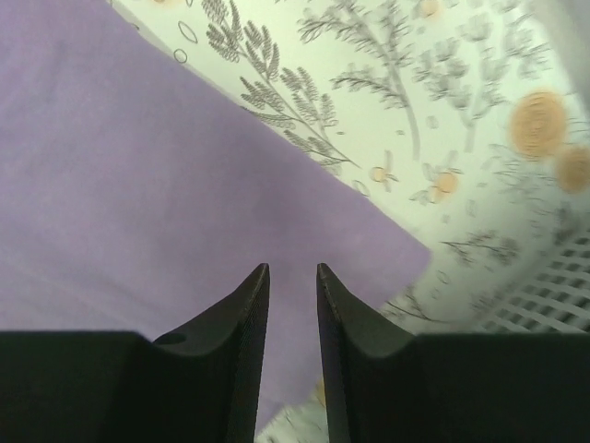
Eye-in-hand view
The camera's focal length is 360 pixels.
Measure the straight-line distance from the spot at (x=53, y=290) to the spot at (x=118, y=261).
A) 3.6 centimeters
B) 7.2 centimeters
A
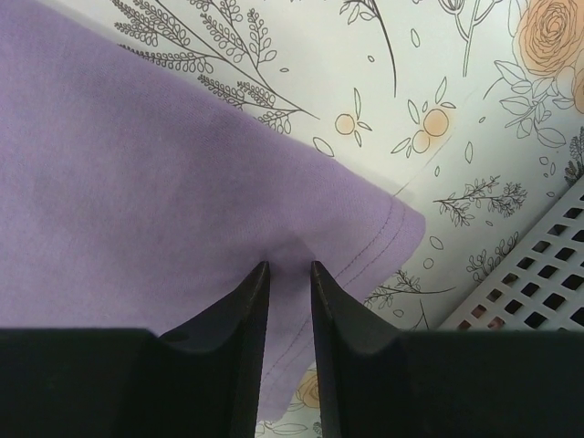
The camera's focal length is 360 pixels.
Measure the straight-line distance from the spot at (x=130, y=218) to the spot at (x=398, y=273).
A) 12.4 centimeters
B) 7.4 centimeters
A
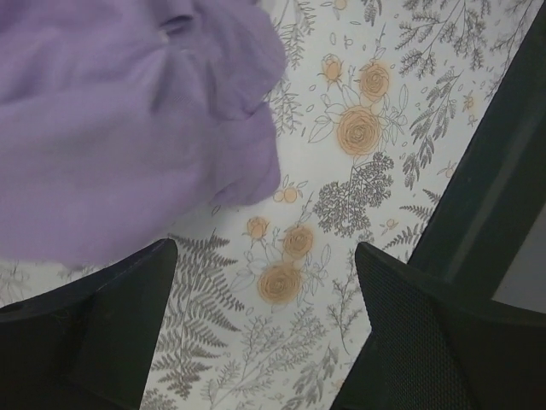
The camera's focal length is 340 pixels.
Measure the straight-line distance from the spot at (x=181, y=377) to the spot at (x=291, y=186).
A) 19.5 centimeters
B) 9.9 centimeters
A
